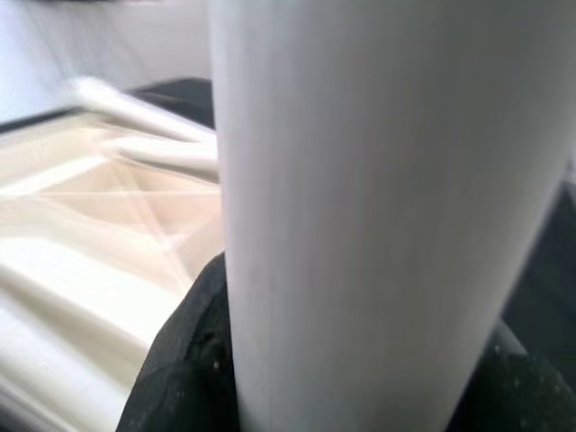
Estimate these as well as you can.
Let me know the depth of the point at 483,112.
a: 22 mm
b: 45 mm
b
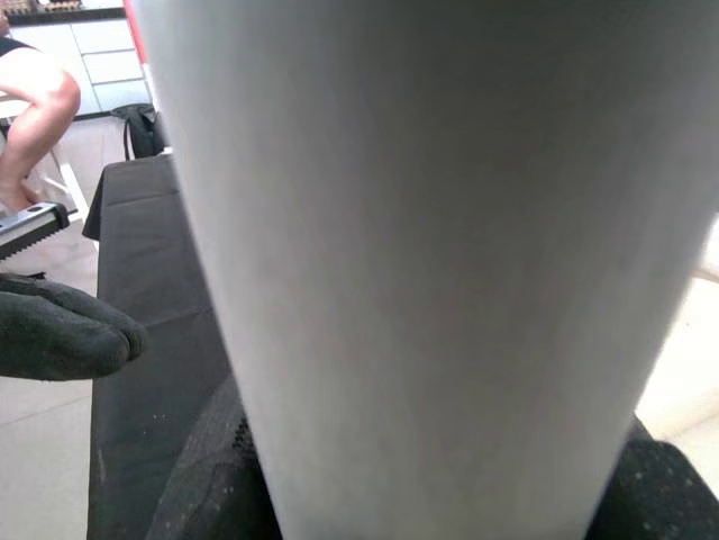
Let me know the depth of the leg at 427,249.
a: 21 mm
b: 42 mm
b
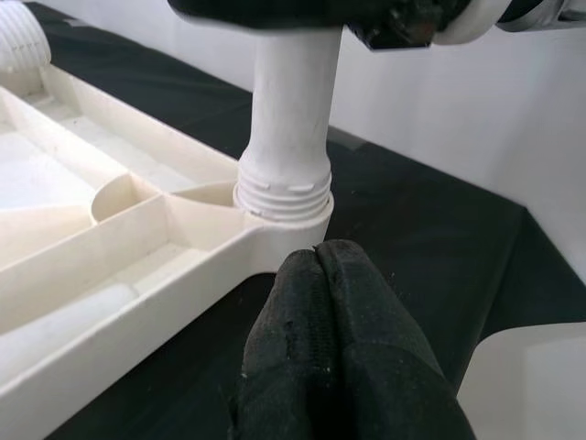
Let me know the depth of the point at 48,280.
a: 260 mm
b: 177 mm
b
